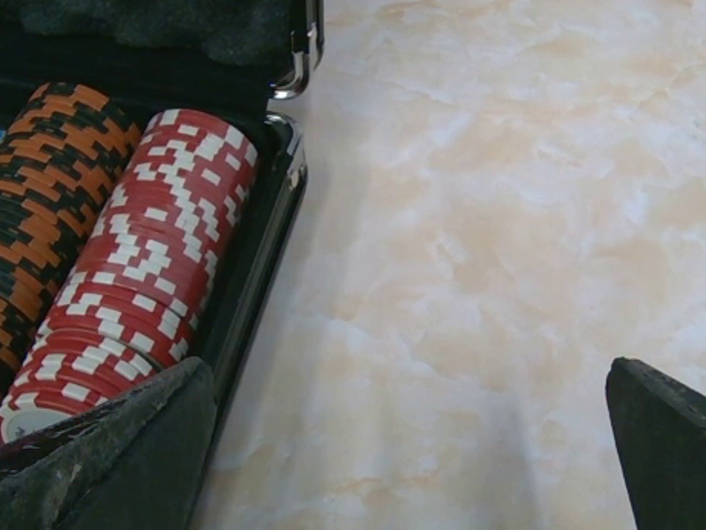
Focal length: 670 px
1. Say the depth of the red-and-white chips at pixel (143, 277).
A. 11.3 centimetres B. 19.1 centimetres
B
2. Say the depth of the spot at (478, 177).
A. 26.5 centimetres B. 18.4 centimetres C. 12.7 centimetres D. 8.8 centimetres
A
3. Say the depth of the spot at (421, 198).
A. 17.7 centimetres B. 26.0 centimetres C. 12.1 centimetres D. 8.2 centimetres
B
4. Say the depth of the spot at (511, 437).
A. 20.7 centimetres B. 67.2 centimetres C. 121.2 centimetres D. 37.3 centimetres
A
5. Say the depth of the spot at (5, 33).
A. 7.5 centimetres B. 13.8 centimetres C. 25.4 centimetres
C
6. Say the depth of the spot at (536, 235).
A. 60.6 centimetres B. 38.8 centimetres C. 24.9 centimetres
C
